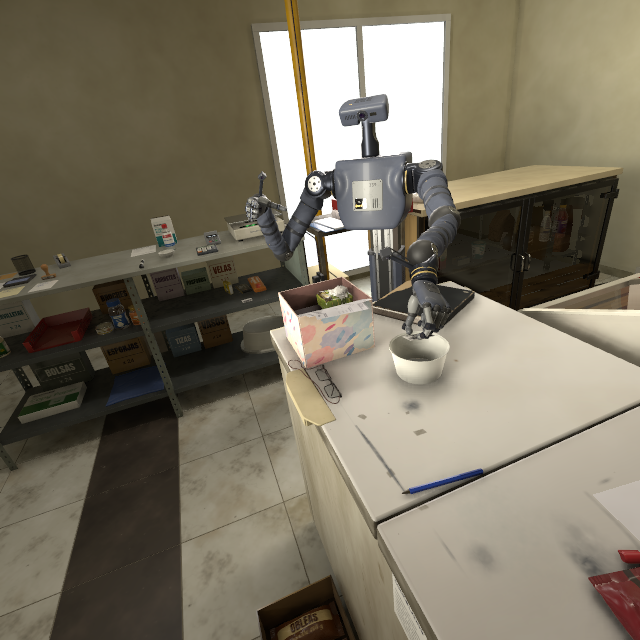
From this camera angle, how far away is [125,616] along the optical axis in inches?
51.72

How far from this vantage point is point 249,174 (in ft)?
10.525

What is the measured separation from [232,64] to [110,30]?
2.735ft

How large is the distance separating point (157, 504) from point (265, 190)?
2596 mm

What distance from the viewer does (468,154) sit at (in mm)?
3875

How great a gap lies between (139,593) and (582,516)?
1550 millimetres

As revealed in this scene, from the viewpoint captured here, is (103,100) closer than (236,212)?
Yes

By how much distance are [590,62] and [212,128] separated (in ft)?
10.371

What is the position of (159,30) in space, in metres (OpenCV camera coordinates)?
(-1.153, -2.079, 2.629)

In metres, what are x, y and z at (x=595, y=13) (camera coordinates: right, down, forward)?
(2.184, -2.430, 2.902)

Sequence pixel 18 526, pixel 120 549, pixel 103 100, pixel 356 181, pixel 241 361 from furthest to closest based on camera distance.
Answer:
1. pixel 103 100
2. pixel 241 361
3. pixel 18 526
4. pixel 120 549
5. pixel 356 181

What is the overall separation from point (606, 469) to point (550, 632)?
0.284 meters

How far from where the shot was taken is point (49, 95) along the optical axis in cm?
256.1

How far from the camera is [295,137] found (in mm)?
3210

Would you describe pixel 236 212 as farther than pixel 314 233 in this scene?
Yes

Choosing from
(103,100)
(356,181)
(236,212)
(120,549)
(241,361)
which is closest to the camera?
(356,181)

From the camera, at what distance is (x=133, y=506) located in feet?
5.664

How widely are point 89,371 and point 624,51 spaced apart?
4.523m

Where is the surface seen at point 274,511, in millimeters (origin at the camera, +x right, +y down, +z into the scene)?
(-201, 844, 1613)

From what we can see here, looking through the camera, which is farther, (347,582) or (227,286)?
(227,286)

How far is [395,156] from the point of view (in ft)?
4.499

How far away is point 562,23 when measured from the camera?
10.318 ft

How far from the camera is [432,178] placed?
1.271 meters
